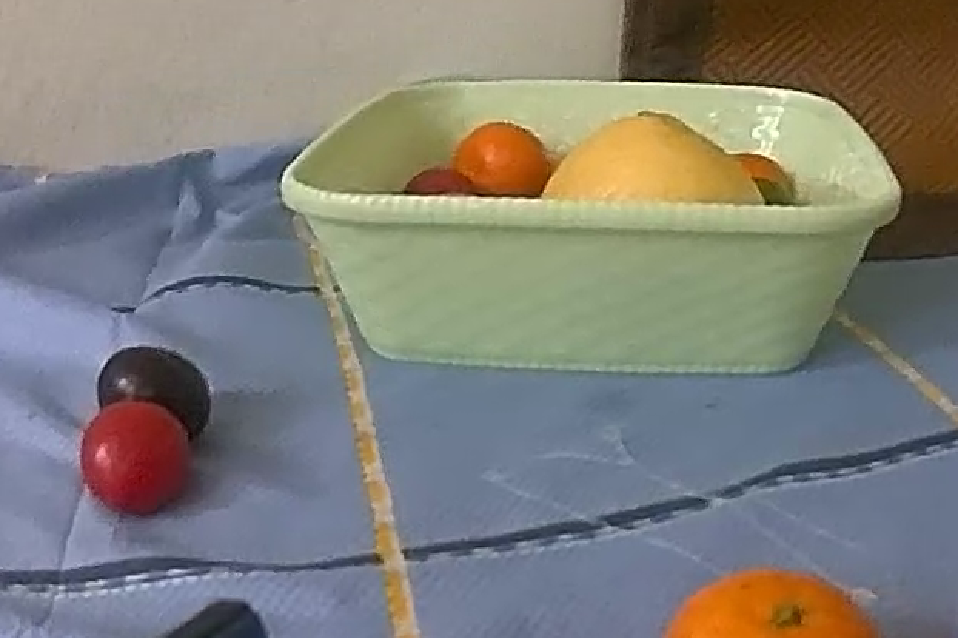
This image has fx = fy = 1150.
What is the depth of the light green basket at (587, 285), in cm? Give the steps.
Real span ~ 15.0 cm
Edges: (304, 219), (874, 232)
Span in the image = sqrt((874 - 304)**2 + (232 - 219)**2) = 570 px
Depth = focal length * real span / span in the image = 1150 * 15.0 / 570 = 30.3 cm
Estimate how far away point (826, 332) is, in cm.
35.1
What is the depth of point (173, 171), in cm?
44.6
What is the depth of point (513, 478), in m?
0.27
